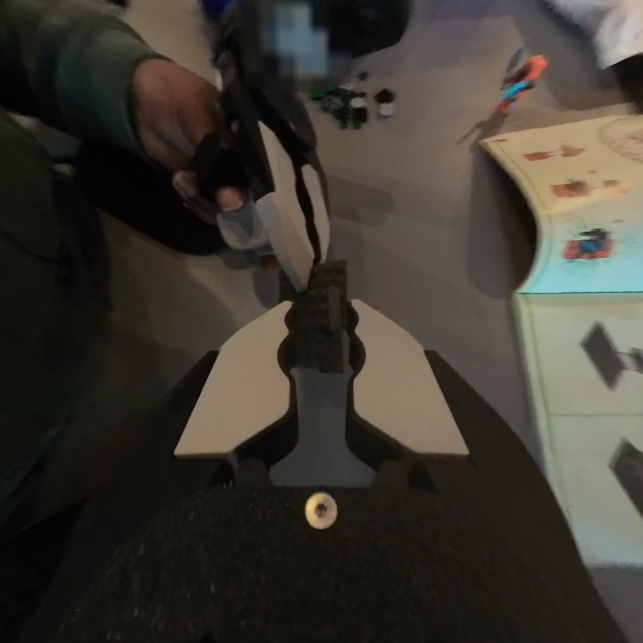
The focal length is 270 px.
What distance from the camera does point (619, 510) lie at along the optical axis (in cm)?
19.4

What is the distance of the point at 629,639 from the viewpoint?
7.03 inches

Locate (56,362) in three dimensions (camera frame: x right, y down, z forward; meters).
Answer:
(-0.200, 0.031, 0.204)

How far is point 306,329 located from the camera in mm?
164

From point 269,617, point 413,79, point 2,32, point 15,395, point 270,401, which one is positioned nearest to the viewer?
point 269,617

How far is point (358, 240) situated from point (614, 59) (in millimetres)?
318

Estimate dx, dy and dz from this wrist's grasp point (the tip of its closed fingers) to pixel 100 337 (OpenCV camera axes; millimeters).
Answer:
(-194, 23, 93)

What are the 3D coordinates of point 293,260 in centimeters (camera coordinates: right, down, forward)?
(-1.6, -3.5, 15.4)

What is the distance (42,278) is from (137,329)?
7.0cm

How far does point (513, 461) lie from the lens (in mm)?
61

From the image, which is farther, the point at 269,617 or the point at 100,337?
the point at 100,337

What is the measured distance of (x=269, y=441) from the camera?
0.068m

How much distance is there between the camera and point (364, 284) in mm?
244

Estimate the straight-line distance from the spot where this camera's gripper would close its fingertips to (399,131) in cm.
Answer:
25.1

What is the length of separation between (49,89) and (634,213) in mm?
464

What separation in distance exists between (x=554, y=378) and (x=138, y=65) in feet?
1.233

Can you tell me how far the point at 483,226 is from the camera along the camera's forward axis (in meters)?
0.255

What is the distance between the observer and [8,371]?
0.171 meters

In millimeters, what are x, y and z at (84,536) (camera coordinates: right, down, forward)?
(-44, 39, 50)

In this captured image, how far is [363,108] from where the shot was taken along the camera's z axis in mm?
288

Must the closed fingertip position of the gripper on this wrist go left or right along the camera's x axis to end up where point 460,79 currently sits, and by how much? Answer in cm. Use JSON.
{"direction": "right", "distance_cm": 15.4}

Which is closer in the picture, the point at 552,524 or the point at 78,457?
the point at 552,524

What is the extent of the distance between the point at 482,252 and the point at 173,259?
288mm

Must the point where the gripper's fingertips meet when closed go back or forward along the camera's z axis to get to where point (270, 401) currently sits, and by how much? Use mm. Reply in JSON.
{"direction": "back", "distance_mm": 69}

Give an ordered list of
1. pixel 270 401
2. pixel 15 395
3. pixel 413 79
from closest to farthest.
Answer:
1. pixel 270 401
2. pixel 15 395
3. pixel 413 79

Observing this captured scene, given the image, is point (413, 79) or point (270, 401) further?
point (413, 79)

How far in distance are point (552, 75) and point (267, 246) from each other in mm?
380
